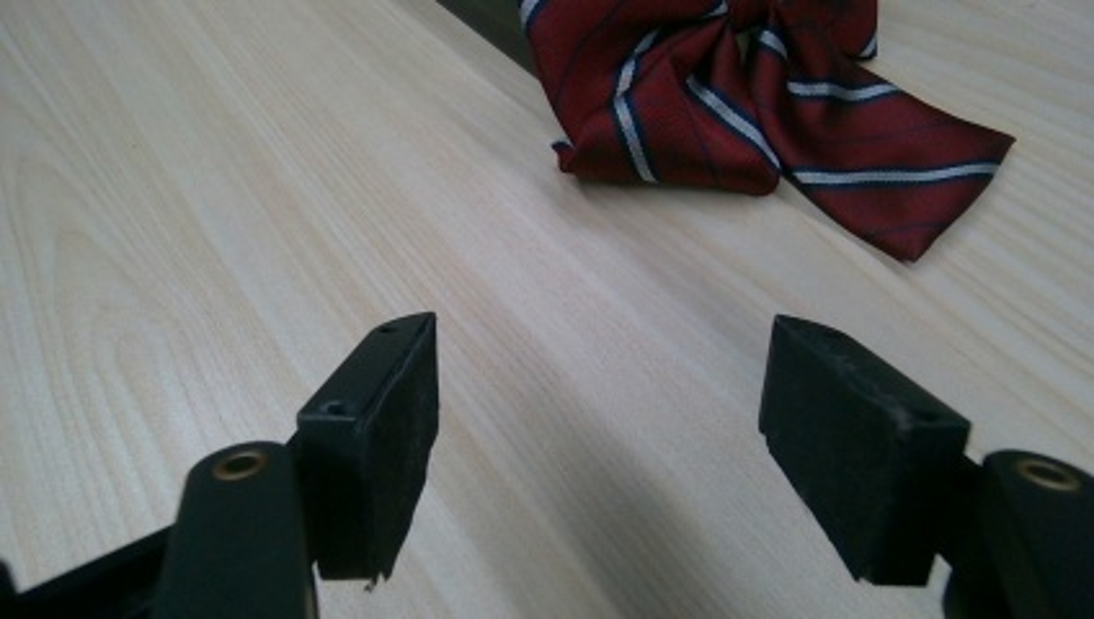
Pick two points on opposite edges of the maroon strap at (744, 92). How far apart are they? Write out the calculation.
Physical size ≈ 14.6 cm
Opposite edges: (529, 37), (1001, 159)
Size in pixels = √((1001 - 529)² + (159 - 37)²) = 488 px
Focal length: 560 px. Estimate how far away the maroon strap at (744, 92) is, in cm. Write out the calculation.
Distance from the camera = focal length × physical size / size in pixels = 560 × 14.6 / 488 = 16.8 cm
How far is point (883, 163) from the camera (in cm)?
17.1
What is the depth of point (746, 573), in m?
0.13
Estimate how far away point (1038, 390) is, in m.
0.14
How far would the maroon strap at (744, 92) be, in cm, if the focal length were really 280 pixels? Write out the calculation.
Distance from the camera = focal length × physical size / size in pixels = 280 × 14.6 / 488 = 8.4 cm
